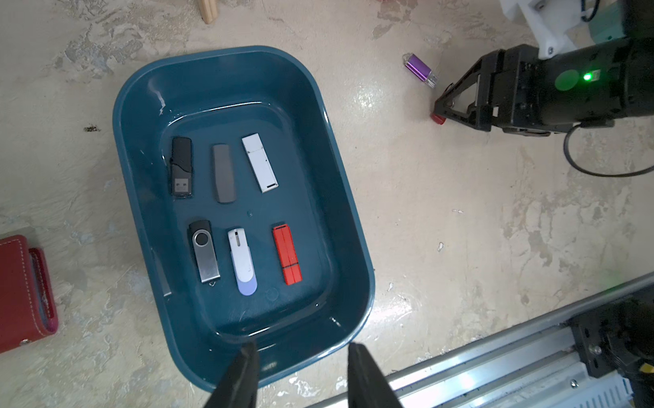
1. camera to point [620, 230] distance pls
A) 224mm
B) 434mm
B
2. For this image, determine the depth of point [400, 56].
A) 99mm
B) 659mm
C) 350mm
D) 186mm
C
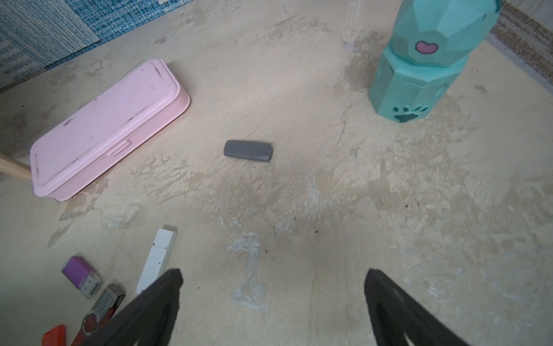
3. camera to point [131, 11] distance pls
A) 731mm
B) 196mm
C) 1413mm
D) 378mm
D
4. For this image, determine the depth of point [300, 266].
A) 65mm
B) 272mm
C) 169mm
D) 105mm
C
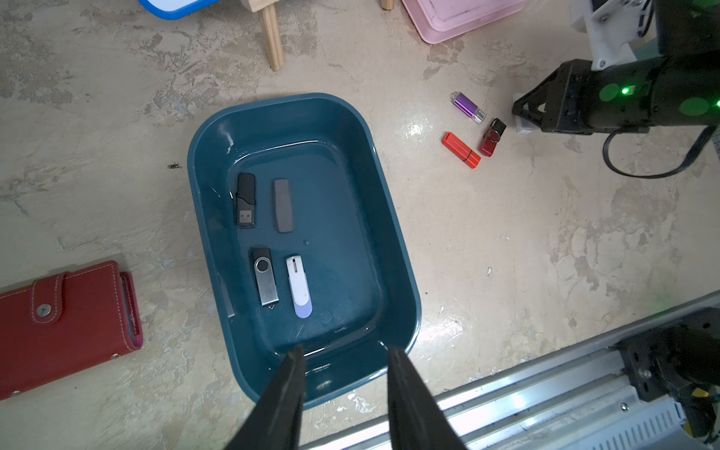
5. camera to point [496, 34] distance pls
A) 748mm
B) 2870mm
C) 1466mm
D) 382mm
D
6. For this image, determine the depth of point [249, 27].
A) 524mm
B) 307mm
B
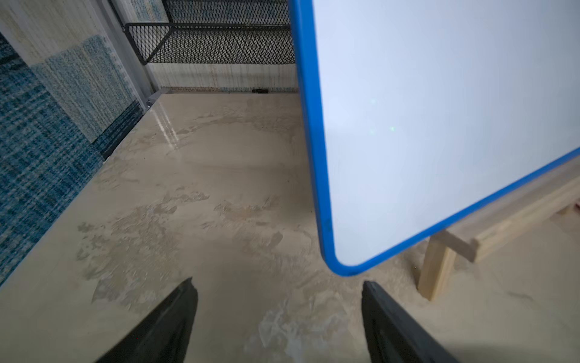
7. camera to point [389, 93] distance pls
A) 78mm
B) 39mm
C) 155mm
D) 20mm
A
8. For this image, determine the depth of point [76, 17].
A) 534mm
B) 299mm
B
